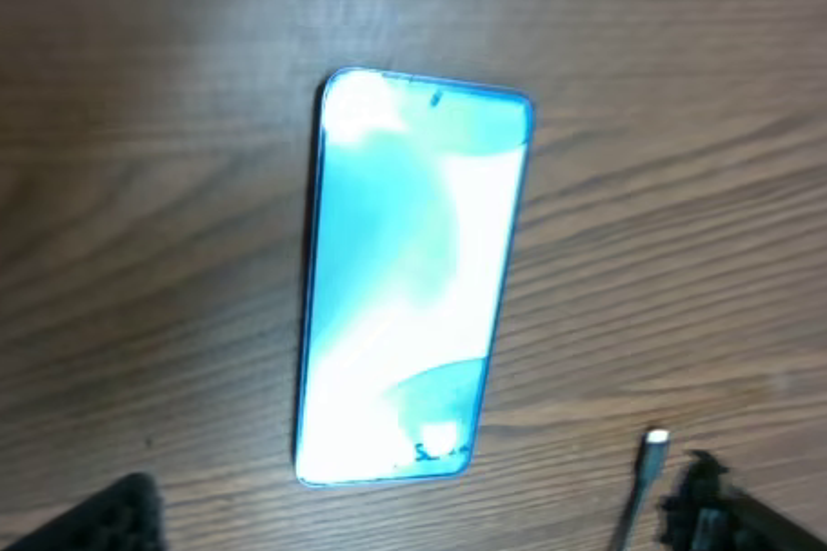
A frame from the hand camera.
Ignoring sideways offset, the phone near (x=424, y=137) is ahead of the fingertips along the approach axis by 126 millimeters.
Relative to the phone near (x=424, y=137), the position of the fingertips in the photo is lower.
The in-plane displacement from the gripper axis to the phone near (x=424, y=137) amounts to 9 millimeters right and 34 millimeters up.
